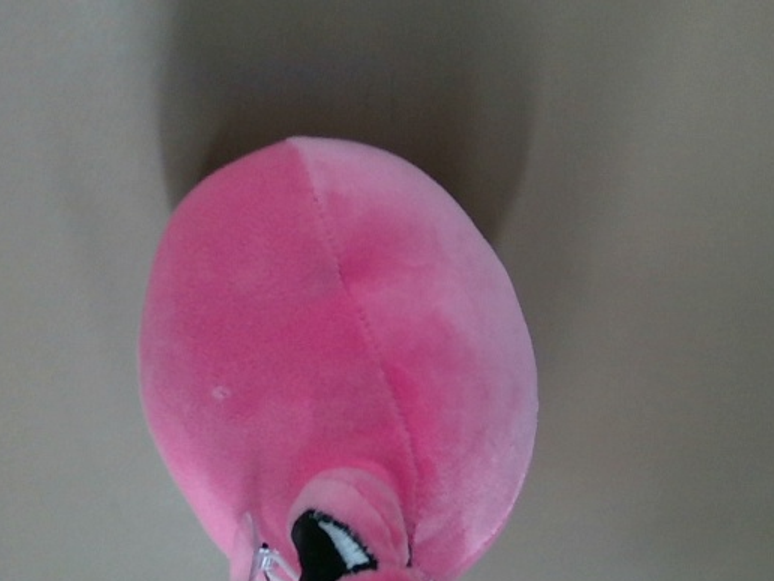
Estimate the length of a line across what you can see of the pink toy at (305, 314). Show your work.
True size: about 13.8 cm
Opposite edges: (222, 169), (455, 578)
Size in pixels = sqrt((455 - 222)^2 + (578 - 169)^2) = 471 px
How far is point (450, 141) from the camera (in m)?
0.252
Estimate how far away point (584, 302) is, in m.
0.321
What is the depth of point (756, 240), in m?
0.318
